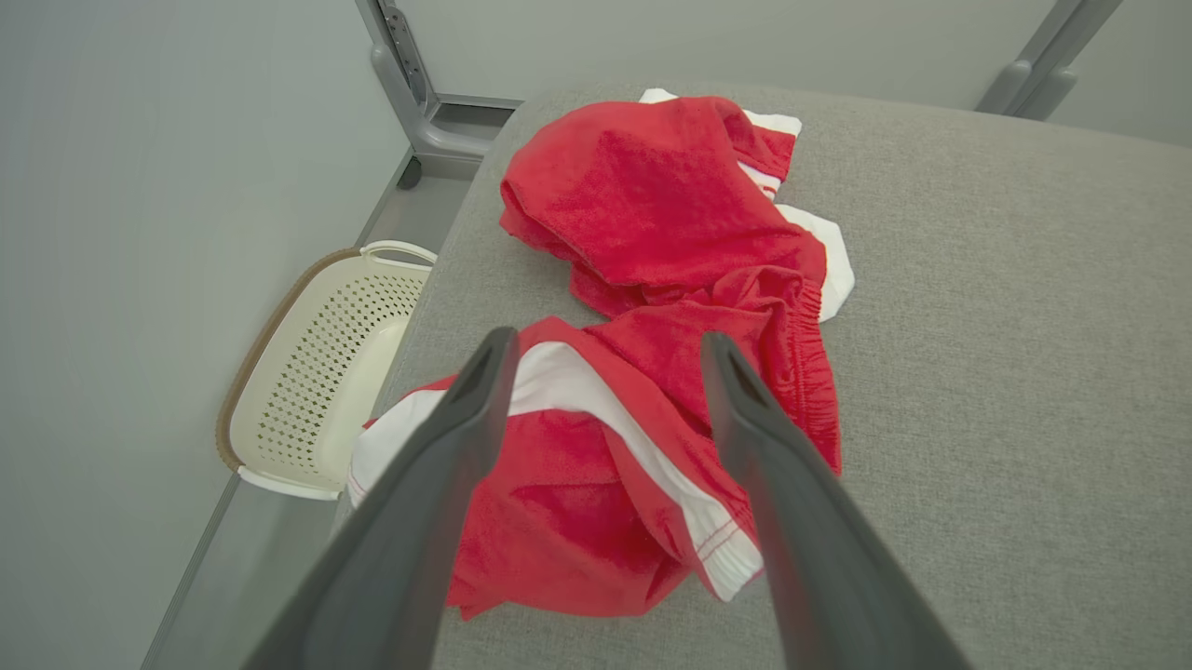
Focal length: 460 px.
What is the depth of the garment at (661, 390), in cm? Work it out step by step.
Real span ~ 23.7 cm
Edges: (632, 614), (700, 98)
Span in the image = sqrt((700 - 632)**2 + (614 - 98)**2) = 520 px
Distance from the camera = focal length * real span / span in the image = 460 * 23.7 / 520 = 21.0 cm
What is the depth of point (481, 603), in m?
0.216
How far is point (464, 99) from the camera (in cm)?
85.4
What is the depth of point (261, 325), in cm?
54.7
